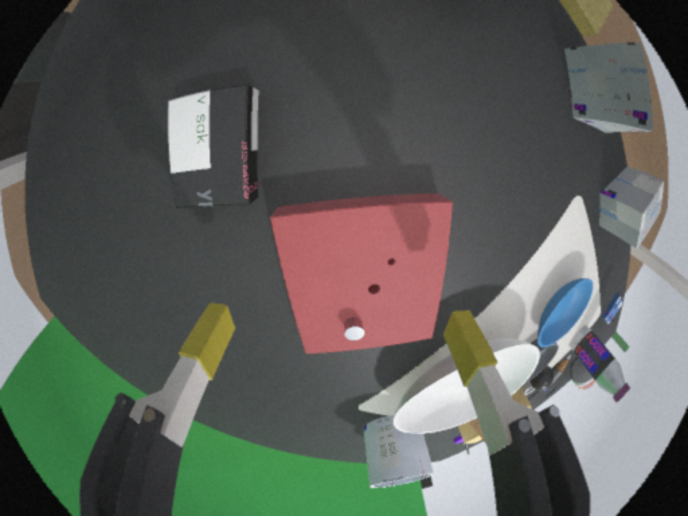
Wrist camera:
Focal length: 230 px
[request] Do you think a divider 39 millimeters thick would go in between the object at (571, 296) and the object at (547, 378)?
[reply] Yes
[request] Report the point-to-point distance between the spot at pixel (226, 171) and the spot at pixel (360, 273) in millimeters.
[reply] Around 80 millimeters
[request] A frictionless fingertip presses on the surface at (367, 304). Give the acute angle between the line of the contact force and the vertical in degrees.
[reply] Around 0°
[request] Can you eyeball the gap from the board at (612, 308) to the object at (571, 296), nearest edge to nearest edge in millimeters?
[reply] Around 190 millimeters
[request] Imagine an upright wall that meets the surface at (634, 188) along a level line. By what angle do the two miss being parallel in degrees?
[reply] Around 0°
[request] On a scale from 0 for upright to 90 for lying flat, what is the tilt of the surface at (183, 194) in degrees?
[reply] Around 90°
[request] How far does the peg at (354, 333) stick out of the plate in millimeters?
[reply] Around 8 millimeters
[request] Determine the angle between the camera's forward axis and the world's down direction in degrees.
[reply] Around 28°
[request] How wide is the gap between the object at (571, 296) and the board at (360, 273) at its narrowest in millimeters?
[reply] Around 122 millimeters
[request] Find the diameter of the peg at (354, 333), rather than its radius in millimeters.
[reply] Around 11 millimeters
